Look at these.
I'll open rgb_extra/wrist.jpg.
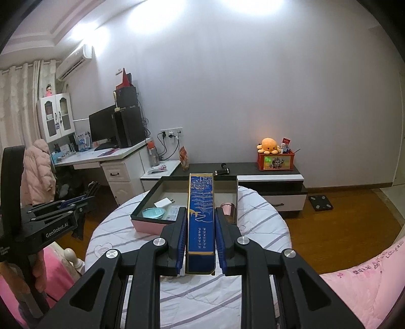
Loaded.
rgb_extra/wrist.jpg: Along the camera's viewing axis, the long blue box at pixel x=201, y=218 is 10.2cm out.
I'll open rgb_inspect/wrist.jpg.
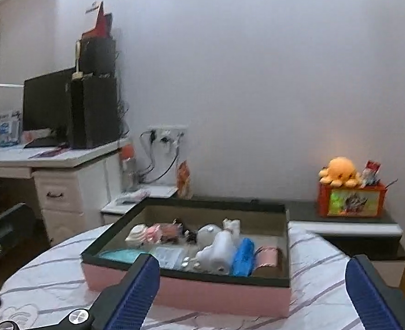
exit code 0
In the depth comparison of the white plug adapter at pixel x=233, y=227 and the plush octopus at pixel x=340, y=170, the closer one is the white plug adapter.
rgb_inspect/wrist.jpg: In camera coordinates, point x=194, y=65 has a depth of 148.6cm.
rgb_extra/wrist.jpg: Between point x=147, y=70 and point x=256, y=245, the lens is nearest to point x=256, y=245.
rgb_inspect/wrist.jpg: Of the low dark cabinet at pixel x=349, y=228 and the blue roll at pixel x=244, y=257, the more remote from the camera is the low dark cabinet.
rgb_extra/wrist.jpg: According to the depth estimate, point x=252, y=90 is 121.5cm from the camera.
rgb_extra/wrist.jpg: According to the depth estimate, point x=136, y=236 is 38.0cm from the camera.
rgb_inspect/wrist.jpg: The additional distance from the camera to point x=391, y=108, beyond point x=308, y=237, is 78.1cm.
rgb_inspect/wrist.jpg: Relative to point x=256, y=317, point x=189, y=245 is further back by 17.7cm.
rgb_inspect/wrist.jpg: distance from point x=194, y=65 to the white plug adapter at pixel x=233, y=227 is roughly 123.2cm
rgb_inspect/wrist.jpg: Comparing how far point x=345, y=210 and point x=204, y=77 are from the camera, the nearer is point x=345, y=210.
